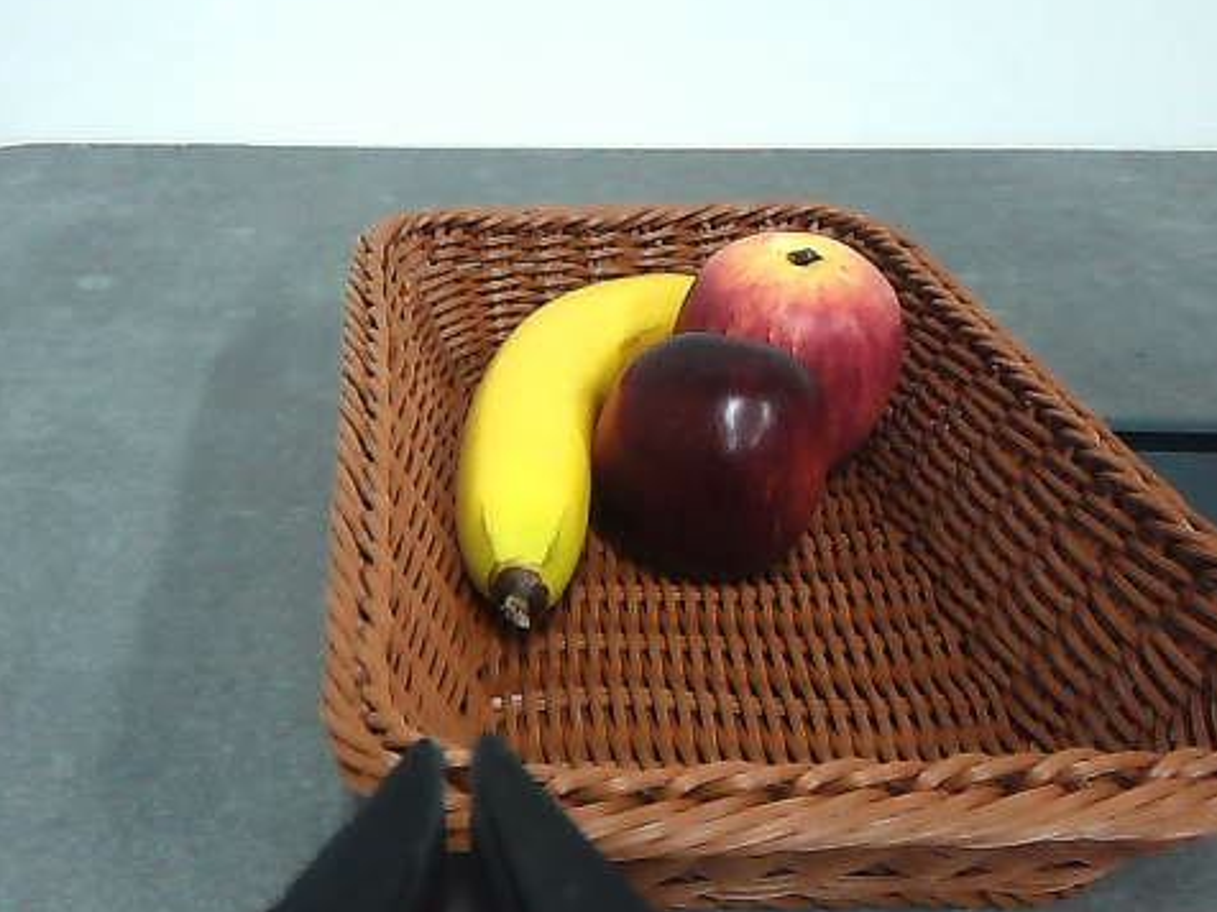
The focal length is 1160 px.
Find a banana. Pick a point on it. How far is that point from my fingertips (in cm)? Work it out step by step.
Where the fingertips would meet: at (467, 769), depth ≈ 12.3 cm
Banana: at (535, 430), depth ≈ 31.4 cm
Forward = object depth - fingertip depth = 31.4 - 12.3 = 19.1 cm
Right of the fingertips ≈ 2.0 cm
Down from the fingertips ≈ -4.6 cm
Total distance = √(forward² + right² + down²) = √(19.1² + 2.0² + (-4.6)²) = 19.7 cm
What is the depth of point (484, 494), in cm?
29.5
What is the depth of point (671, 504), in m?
0.305
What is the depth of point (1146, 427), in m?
0.414
